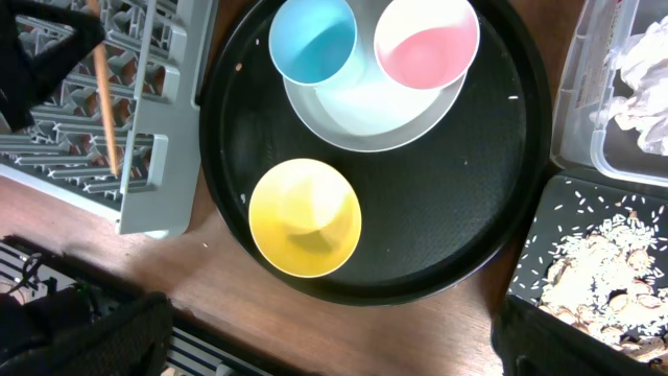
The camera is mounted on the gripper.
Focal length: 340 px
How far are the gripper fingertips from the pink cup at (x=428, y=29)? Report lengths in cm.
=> 30.5
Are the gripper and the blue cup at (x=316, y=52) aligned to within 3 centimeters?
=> no
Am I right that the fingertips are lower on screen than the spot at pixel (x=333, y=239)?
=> yes
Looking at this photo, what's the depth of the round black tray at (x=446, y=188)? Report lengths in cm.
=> 34.7
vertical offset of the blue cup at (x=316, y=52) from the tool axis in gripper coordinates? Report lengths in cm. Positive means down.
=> -5.2
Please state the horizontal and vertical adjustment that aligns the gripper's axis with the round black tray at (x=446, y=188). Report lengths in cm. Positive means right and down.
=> (11.6, 7.4)
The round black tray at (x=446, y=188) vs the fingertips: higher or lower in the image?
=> higher
